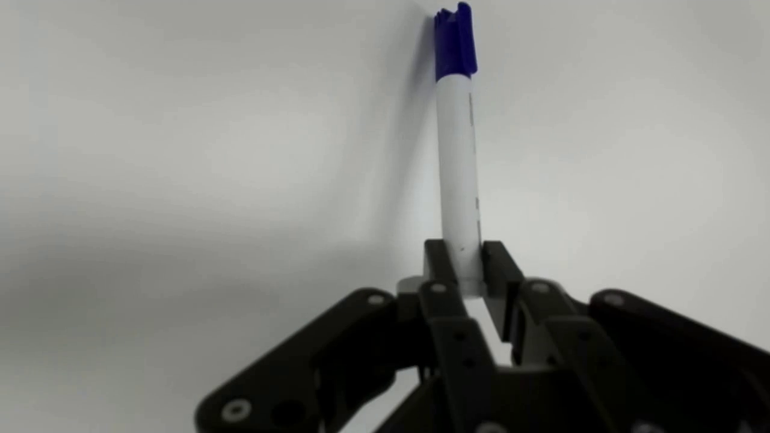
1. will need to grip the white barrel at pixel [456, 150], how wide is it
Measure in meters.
0.014 m
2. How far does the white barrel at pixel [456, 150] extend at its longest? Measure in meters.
0.090 m
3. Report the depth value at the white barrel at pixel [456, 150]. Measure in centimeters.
17.5 cm
